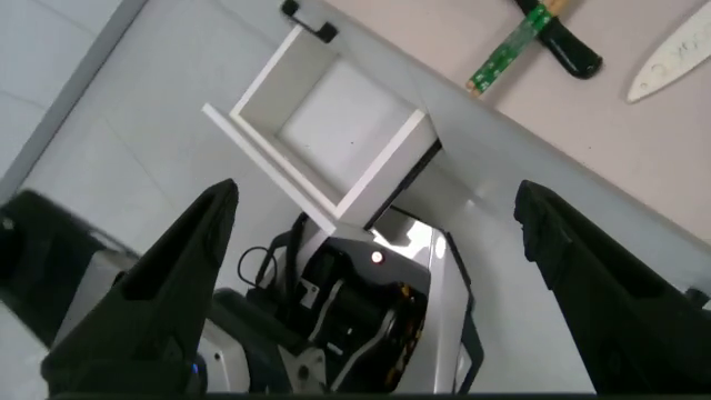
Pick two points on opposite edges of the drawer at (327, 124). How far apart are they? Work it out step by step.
Real span ≈ 35.0 cm
Edge pixels: (266, 64), (394, 191)
Span in the image = sqrt((394 - 266)^2 + (191 - 64)^2) = 180 px
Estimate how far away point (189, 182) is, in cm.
146.1
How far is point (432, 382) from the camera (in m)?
0.76
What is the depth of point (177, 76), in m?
1.45
